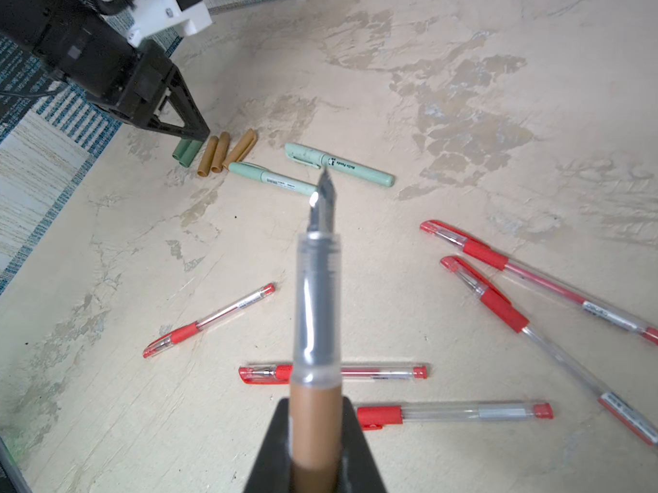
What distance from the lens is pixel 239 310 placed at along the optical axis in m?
0.31

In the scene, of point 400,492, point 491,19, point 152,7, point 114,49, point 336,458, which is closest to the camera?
point 336,458

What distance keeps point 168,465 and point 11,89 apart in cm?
60.5

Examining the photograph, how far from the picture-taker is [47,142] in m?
0.55

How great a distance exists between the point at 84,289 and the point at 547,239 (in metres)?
0.51

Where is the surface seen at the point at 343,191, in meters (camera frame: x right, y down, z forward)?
(0.013, -0.051, 0.322)

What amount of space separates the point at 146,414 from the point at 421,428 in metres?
0.24

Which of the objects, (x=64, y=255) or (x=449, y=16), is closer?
(x=449, y=16)

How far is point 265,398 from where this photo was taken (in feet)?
0.86

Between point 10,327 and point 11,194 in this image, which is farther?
point 11,194

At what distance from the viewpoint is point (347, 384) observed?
0.802 feet

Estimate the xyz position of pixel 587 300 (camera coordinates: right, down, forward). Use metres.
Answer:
(0.158, 0.031, 0.210)

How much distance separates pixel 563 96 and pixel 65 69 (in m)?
0.41

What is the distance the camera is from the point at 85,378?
347mm

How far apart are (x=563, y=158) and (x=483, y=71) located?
120 mm

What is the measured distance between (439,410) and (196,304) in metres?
0.24

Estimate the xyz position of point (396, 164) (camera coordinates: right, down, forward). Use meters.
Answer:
(0.064, -0.074, 0.313)

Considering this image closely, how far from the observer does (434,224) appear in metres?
0.26

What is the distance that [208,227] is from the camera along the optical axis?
0.37 m

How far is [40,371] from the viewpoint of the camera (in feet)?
1.24

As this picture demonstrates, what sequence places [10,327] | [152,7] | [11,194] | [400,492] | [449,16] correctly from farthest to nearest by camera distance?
[11,194] → [10,327] → [449,16] → [152,7] → [400,492]

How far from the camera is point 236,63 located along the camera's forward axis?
518 mm

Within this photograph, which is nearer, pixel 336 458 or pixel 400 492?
pixel 336 458
